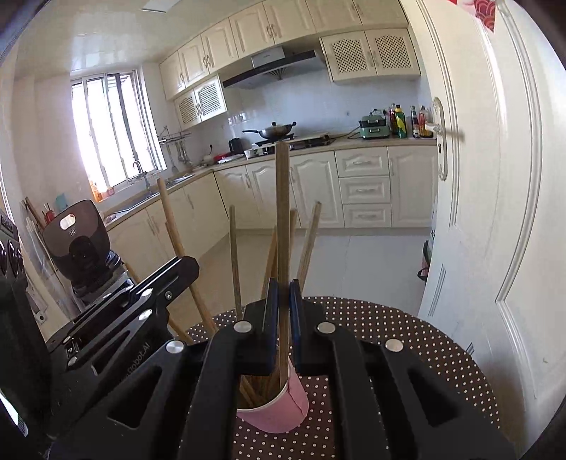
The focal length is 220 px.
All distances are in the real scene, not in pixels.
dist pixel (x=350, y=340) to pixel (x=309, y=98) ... 2208 mm
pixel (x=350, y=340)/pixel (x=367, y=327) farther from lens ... Pixel (x=367, y=327)
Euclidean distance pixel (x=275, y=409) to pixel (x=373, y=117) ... 1760 mm
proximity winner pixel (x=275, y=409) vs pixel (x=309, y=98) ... Pixel (x=275, y=409)
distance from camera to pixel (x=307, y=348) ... 68 mm
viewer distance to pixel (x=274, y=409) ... 137 mm
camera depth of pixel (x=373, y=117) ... 1400 mm
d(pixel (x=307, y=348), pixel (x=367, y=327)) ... 273 mm
